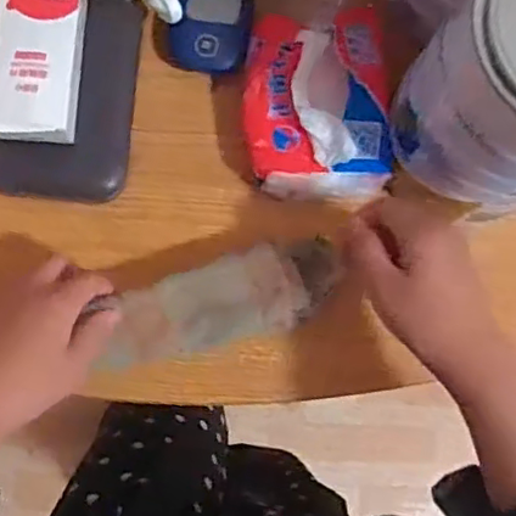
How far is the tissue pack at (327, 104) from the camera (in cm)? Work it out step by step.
Opposite edges: (354, 8), (354, 201)
True size ≈ 13.4 cm
Size in the image = 201 - 8 = 193 px
Focal length ≈ 720 px
Depth = focal length * true size / size in the image = 720 * 13.4 / 193 = 50.0 cm
